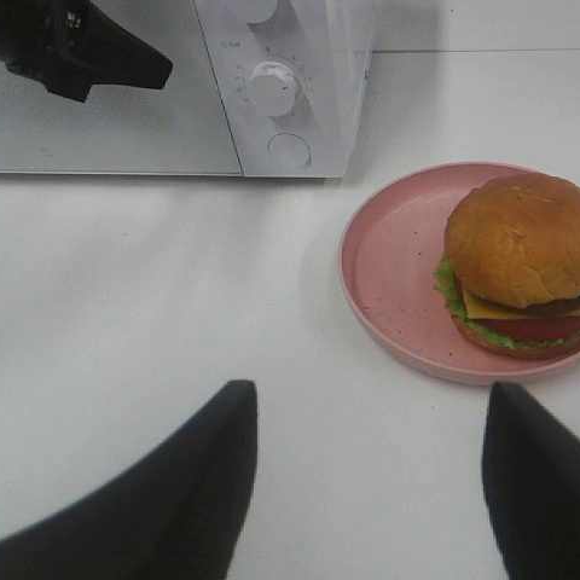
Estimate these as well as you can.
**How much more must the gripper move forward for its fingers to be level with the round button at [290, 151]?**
about 0.406m

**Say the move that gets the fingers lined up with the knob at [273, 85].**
0.068m to the left / 0.046m up

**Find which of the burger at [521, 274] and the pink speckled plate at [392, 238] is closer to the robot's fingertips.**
the burger

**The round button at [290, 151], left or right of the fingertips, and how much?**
0.064m to the left

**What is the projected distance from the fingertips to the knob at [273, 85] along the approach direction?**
about 0.359m

